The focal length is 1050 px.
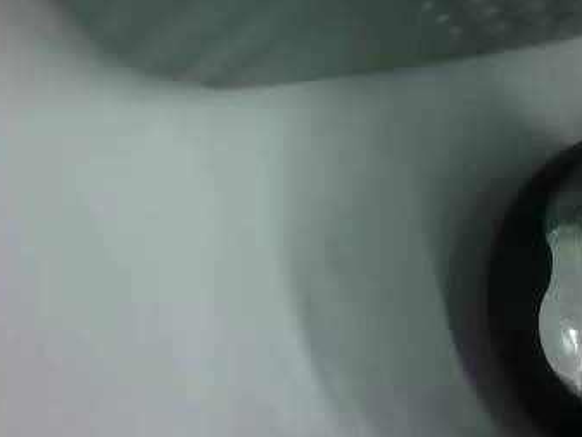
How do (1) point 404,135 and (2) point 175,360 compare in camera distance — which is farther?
(1) point 404,135

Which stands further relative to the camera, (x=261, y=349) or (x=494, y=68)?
(x=494, y=68)

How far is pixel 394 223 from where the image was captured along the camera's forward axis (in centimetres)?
21.8

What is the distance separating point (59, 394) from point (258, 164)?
0.059 metres

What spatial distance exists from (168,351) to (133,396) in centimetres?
1.0

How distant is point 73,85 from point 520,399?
4.17 inches

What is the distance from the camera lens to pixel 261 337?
7.90 inches

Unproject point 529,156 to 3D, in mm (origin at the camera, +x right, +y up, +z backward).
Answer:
(52, 14, -236)

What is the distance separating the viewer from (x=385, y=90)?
0.222m

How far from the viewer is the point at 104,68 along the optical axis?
195 millimetres

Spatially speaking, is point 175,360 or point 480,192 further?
point 480,192

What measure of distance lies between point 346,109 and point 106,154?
0.053m

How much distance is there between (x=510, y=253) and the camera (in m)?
0.208

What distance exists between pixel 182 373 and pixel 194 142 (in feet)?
0.144

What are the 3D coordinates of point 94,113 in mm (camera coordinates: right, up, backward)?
(-36, 20, -193)

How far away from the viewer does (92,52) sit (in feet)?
0.637

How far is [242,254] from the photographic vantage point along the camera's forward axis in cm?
20.2

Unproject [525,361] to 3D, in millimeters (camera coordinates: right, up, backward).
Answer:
(44, -27, -204)

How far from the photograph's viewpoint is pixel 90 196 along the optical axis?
19.0cm

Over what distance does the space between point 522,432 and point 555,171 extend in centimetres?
5.5

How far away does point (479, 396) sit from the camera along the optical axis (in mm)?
221
